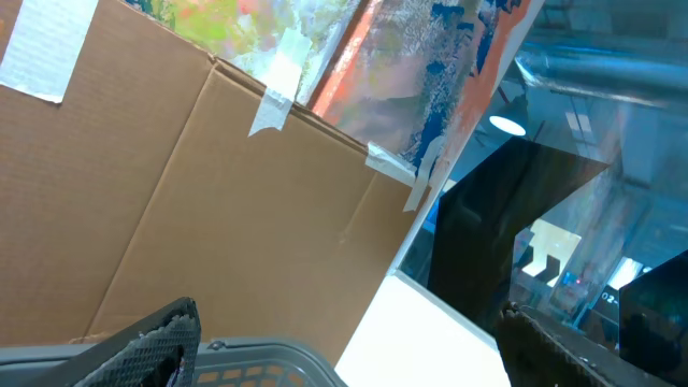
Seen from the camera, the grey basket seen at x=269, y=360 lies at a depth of 515 mm.
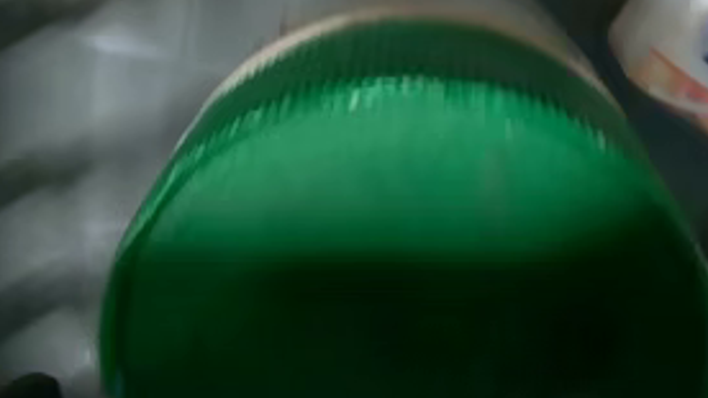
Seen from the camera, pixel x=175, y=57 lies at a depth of 163 mm.
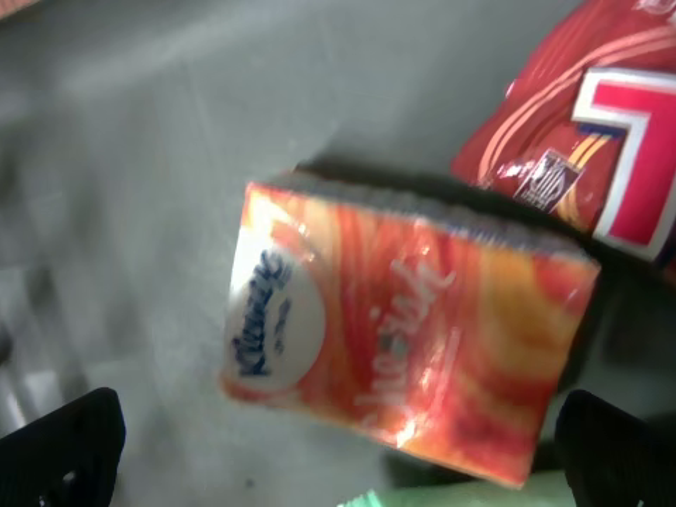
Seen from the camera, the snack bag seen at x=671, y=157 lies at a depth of 85 mm.
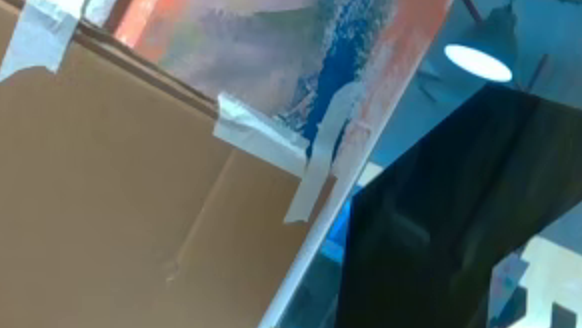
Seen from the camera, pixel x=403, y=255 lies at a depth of 855 mm.
